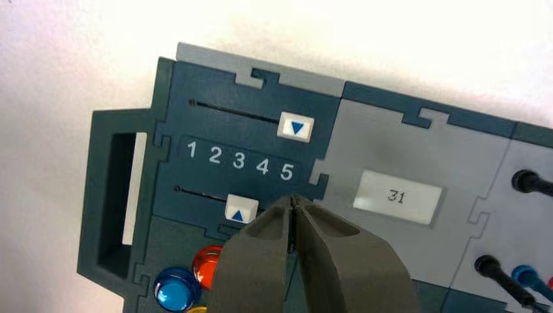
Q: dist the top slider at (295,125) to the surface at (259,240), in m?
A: 0.084 m
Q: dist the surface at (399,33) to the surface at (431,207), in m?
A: 0.145 m
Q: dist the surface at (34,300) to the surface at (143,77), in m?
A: 0.277 m
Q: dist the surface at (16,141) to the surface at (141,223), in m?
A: 0.198 m
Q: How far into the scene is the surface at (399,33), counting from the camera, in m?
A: 0.227 m
